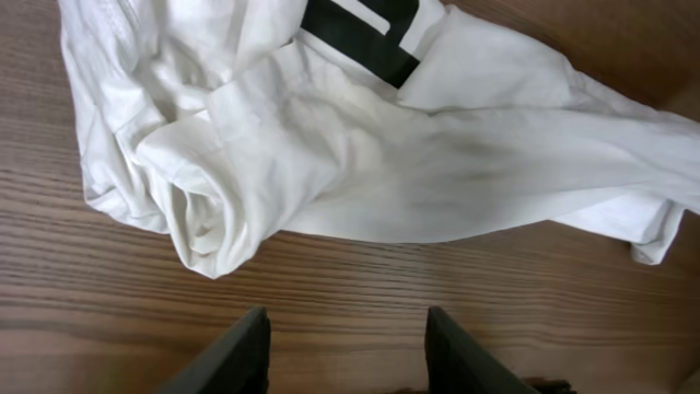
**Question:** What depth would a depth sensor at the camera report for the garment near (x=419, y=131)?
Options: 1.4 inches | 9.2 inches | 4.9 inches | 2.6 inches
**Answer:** 9.2 inches

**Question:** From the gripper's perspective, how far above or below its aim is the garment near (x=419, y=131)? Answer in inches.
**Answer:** up by 0.3 inches

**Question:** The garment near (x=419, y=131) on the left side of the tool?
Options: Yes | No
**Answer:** No

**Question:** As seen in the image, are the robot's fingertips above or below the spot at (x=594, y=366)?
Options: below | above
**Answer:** above

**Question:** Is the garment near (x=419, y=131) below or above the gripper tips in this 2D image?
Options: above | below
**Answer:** above

